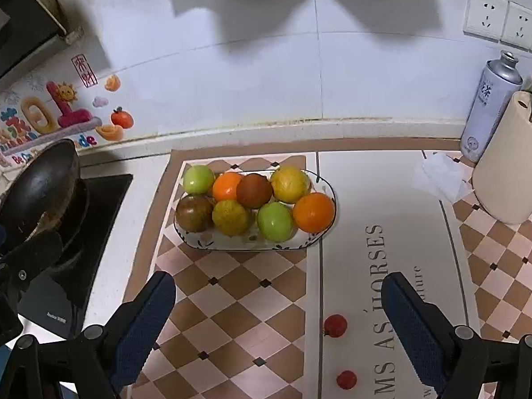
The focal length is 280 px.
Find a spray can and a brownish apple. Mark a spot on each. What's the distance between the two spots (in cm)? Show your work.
Spray can: pixel (489, 104), depth ≈ 36.7 cm
Brownish apple: pixel (193, 213), depth ≈ 41.7 cm
Offset in the image plane ≈ 54.9 cm
Depth offset = 41.7 - 36.7 = 5.0 cm
Total distance = √(offset in the image plane² + depth offset²) = √(54.9² + 5.0²) = 55.1 cm
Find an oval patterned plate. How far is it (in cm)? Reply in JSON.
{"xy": [199, 243], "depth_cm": 42.9}
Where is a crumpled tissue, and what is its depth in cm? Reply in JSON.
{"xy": [439, 176], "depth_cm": 44.9}
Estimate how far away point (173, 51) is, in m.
0.413
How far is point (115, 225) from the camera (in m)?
0.501
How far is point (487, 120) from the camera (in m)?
0.387
